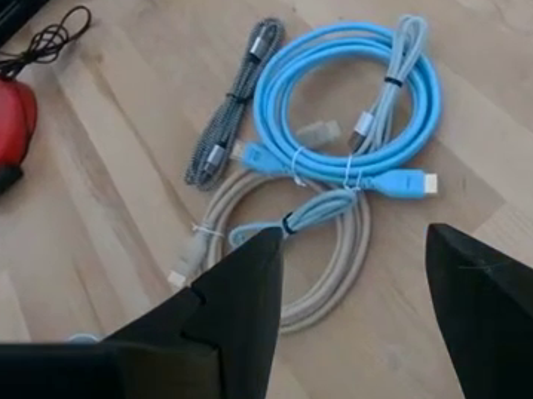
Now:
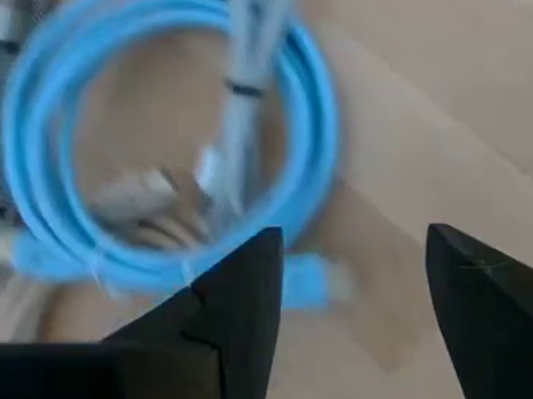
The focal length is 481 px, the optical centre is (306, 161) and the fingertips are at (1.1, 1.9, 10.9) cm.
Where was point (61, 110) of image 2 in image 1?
[286, 87]
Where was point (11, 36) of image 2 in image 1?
[258, 54]
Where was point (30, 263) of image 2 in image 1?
[252, 160]
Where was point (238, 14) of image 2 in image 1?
[396, 45]
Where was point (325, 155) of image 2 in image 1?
[432, 118]
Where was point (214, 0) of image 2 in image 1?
[379, 44]
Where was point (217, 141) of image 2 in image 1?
[371, 108]
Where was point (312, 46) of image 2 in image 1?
[431, 69]
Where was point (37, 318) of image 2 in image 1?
[234, 203]
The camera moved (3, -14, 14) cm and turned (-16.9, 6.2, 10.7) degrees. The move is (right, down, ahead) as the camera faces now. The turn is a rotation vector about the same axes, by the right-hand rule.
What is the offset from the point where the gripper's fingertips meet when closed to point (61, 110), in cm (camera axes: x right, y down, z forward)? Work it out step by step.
Match in image 1: (286, 87)
Lens distortion: small
With the camera's turn undone = (286, 87) rotated by (16.9, -6.2, -10.7) degrees = (200, -60)
Parallax in y = -60 − 110 = -170 px
Pixels from centre = -60 − 161 = -221 px
Depth = (focal length × move down − pixels from centre × move ahead) ÷ parallax = (481 × (-14) − (-221) × 14) ÷ (-170) = (-6734 − (-3094)) ÷ (-170) = -3640 ÷ (-170) = 21.4 cm
Right of the camera = (x − centre x) × depth ÷ focal length = (61 − 306) × 21.4 ÷ 481 = -10.9 cm
Down from the camera = (y − centre y) × depth ÷ focal length = (110 − 161) × 21.4 ÷ 481 = -2.3 cm
From the fingertips = (right, down, depth) − fingertips = (-10.9, -2.3, 21.4) − (1.1, 1.9, 10.9) = (-12.0, -4.2, 10.5) cm
Between the fingers? no
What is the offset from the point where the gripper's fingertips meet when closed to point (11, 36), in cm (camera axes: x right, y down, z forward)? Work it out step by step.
Match in image 1: (258, 54)
Lens distortion: small
With the camera's turn undone = (258, 54) rotated by (16.9, -6.2, -10.7) degrees = (159, -96)
Parallax in x = 159 − 11 = 148 px
Pixels from centre = 159 − 306 = -147 px
Depth = (focal length × move right − pixels from centre × move ahead) ÷ parallax = (481 × 3 − (-147) × 14) ÷ 148 = (1443 − (-2058)) ÷ 148 = 3501 ÷ 148 = 23.7 cm
Right of the camera = (x − centre x) × depth ÷ focal length = (11 − 306) × 23.7 ÷ 481 = -14.5 cm
Down from the camera = (y − centre y) × depth ÷ focal length = (36 − 161) × 23.7 ÷ 481 = -6.2 cm
From the fingertips = (right, down, depth) − fingertips = (-14.5, -6.2, 23.7) − (1.1, 1.9, 10.9) = (-15.6, -8.1, 12.8) cm
Between the fingers? no
